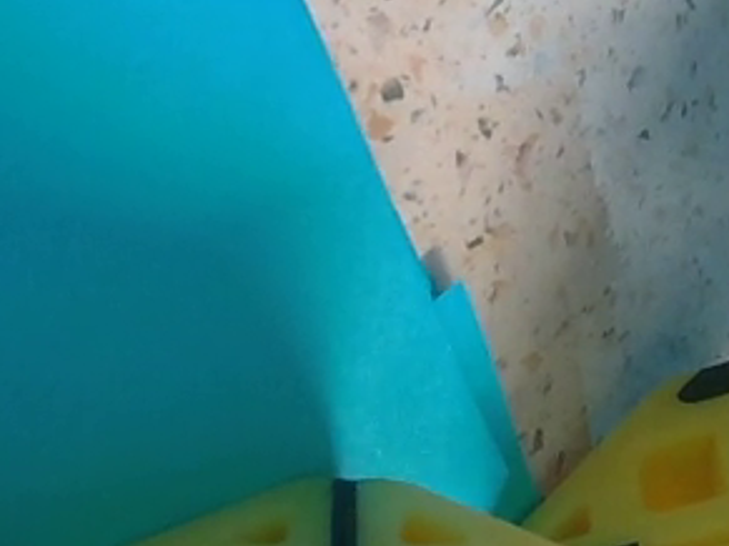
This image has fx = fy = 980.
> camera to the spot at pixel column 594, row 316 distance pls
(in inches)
5.0 inches
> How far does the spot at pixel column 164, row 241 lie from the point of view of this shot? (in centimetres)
7.2 centimetres
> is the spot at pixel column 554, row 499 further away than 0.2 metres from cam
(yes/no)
no
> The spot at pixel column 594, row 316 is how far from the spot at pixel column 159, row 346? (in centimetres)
6.8 centimetres
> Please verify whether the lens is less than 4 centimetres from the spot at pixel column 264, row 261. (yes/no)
no
